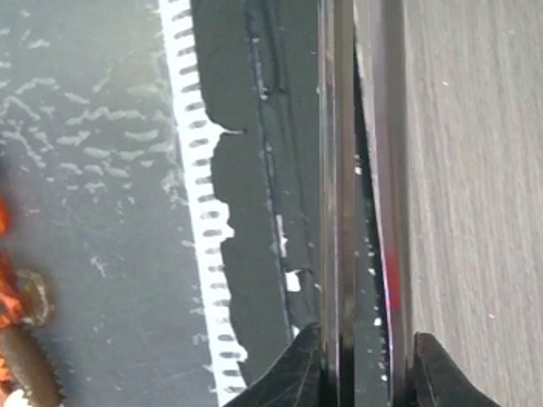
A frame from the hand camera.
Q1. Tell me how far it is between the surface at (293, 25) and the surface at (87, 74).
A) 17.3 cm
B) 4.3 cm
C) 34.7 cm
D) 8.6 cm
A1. A

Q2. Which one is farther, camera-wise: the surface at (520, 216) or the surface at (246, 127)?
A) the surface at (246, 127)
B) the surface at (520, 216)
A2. A

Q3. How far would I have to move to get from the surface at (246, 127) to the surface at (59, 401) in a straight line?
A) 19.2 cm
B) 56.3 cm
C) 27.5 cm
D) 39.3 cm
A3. C

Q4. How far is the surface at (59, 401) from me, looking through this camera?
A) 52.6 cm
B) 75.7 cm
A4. A

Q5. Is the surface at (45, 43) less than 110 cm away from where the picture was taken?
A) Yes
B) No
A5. A

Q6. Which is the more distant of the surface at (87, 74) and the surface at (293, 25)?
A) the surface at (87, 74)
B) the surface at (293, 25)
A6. A

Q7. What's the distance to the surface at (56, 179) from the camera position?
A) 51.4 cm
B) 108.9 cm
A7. A

